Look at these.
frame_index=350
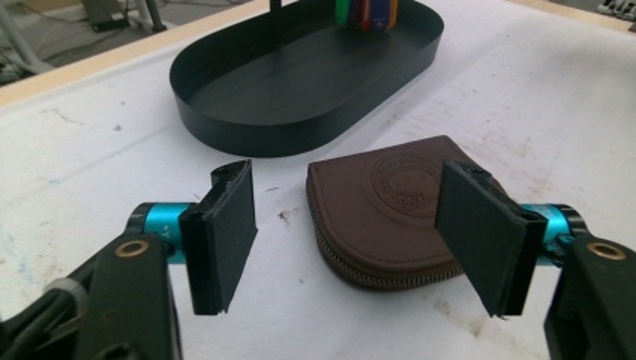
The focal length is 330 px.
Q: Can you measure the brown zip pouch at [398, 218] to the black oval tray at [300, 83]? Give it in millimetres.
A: 178mm
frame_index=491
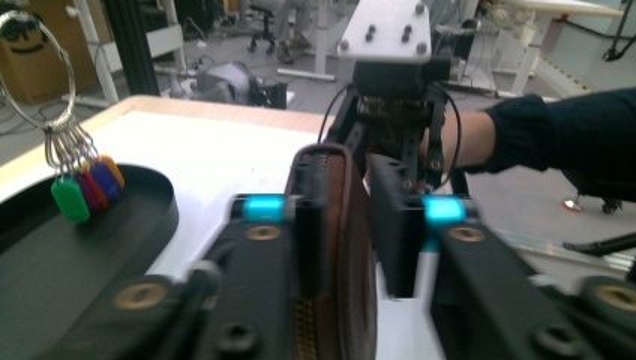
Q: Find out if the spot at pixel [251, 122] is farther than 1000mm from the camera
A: no
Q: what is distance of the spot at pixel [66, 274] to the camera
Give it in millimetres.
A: 269mm
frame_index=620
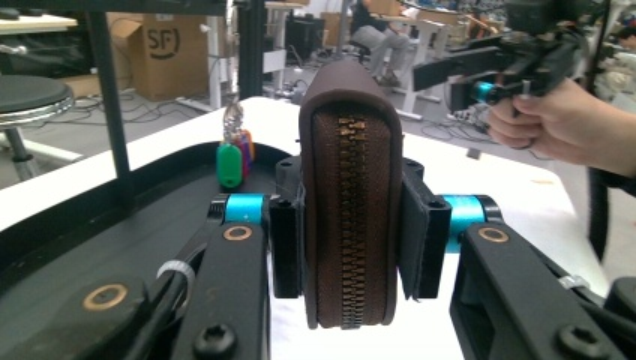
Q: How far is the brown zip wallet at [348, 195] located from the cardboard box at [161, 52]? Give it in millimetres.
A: 2340mm
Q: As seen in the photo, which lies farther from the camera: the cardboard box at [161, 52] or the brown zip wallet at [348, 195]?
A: the cardboard box
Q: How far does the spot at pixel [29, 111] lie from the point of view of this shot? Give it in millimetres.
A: 795mm
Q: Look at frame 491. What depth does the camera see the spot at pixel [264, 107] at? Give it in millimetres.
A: 1869mm
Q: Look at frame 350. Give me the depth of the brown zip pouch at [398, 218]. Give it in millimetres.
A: 167mm
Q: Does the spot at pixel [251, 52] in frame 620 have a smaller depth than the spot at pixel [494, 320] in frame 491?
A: no
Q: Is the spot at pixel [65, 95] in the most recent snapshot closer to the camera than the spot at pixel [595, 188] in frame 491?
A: no
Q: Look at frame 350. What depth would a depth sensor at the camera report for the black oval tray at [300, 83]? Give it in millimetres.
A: 297mm
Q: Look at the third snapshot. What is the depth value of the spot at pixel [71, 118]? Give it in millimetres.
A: 1835mm
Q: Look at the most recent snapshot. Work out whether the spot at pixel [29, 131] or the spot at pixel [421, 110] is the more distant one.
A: the spot at pixel [421, 110]
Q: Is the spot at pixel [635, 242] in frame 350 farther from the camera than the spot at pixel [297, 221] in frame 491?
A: yes
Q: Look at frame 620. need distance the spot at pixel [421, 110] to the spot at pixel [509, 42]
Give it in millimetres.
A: 2705mm
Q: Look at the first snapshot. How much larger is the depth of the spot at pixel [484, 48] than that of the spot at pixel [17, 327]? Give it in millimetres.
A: 306mm
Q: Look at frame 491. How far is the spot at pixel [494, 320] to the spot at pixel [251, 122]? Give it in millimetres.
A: 534mm
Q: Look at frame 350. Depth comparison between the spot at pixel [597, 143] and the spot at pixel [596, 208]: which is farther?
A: the spot at pixel [597, 143]
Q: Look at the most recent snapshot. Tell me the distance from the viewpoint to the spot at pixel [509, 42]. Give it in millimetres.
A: 291mm
